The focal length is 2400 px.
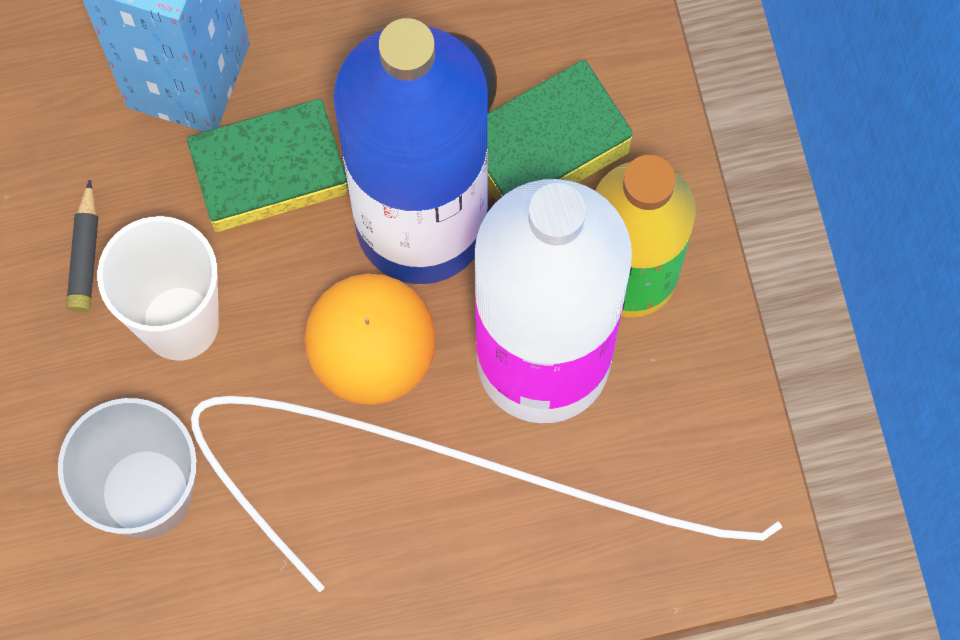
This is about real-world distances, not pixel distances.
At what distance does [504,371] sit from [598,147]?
19.0cm

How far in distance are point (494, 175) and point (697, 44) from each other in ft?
2.859

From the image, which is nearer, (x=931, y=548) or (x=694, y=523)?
(x=694, y=523)

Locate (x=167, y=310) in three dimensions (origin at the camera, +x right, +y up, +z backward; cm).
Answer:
(-20.5, 0.6, -157.4)

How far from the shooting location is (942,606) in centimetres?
219.3

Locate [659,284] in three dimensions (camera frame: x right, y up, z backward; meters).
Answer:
(0.113, 0.022, -1.512)

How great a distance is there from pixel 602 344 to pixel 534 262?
5.19 inches

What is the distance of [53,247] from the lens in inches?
62.58

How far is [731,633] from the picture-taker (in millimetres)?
2233

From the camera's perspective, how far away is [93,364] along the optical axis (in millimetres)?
1568

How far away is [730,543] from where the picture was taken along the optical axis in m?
1.536

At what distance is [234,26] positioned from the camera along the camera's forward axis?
1.565 metres

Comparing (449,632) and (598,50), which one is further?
(598,50)

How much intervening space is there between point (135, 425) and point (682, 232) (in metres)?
0.364

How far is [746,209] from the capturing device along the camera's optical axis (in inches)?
92.26

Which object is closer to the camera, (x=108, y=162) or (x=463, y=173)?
(x=463, y=173)

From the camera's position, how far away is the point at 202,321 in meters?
1.488

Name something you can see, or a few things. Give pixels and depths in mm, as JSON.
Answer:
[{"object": "sponge", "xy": [268, 165], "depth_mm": 1574}]
